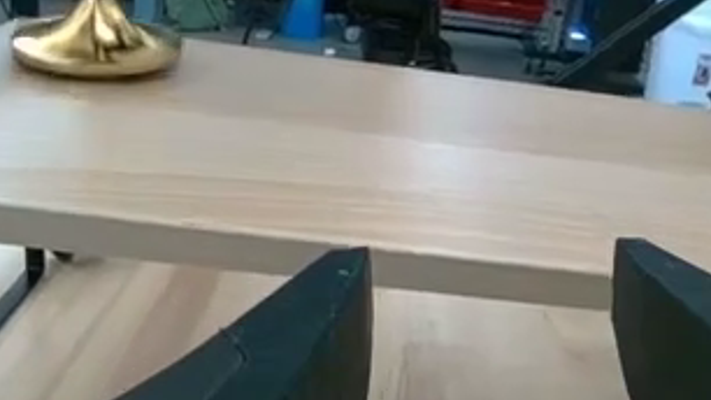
Give the depth of the point at (196, 147) relative to the camera.
Answer: 25.8 centimetres
depth check: the point at (52, 308) vs the point at (254, 222), which is farther
Answer: the point at (52, 308)
depth of the point at (435, 352)
Answer: 42.2 centimetres
Give the depth of the point at (456, 152) relative to the camera.
Answer: 28.2 centimetres
